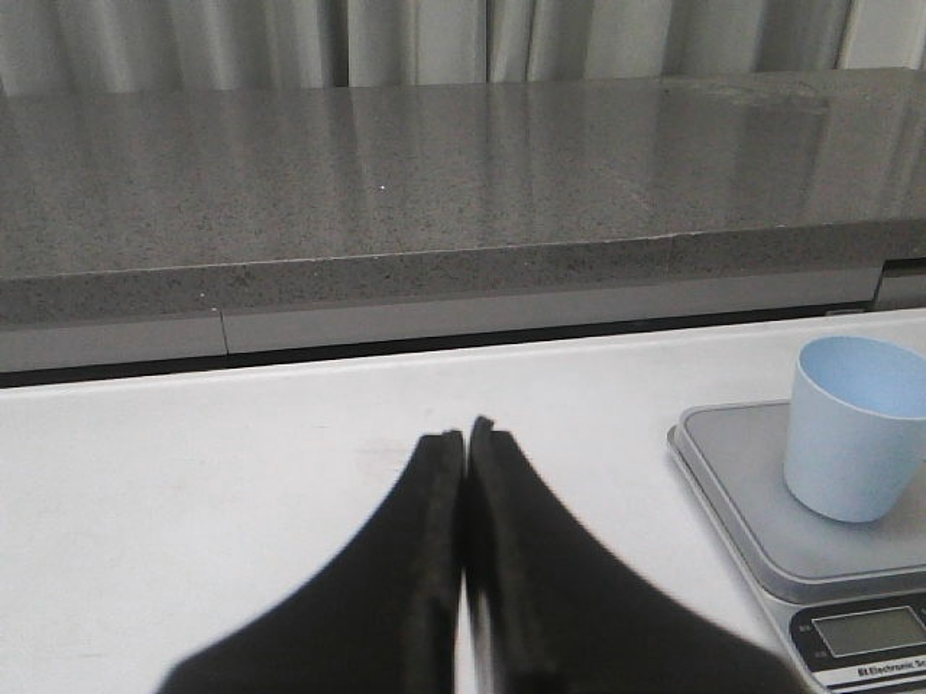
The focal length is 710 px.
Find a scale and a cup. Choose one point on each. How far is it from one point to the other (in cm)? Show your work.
Scale: at (837, 586), depth ~ 36.1 cm
Cup: at (857, 420), depth ~ 35.4 cm
Gap in the image plane ~ 8.5 cm
Depth gap = 36.1 - 35.4 = 0.7 cm
Distance = sqrt(gap in the image plane**2 + depth gap**2) = sqrt(8.5**2 + 0.7**2) = 8.5 cm
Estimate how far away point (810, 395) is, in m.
0.372
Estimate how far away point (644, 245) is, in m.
0.585
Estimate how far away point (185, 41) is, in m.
1.055
